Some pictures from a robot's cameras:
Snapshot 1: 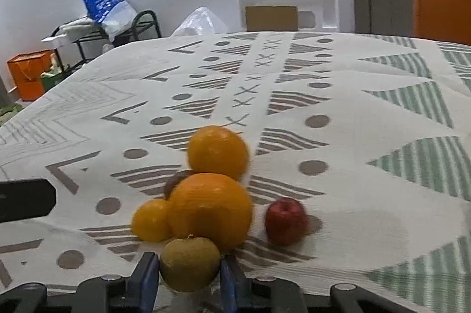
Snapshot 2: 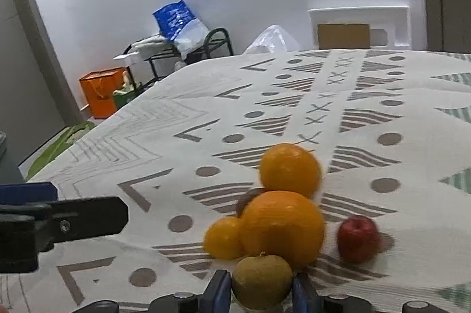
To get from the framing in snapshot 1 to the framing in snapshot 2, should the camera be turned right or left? left
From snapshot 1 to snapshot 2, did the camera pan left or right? left
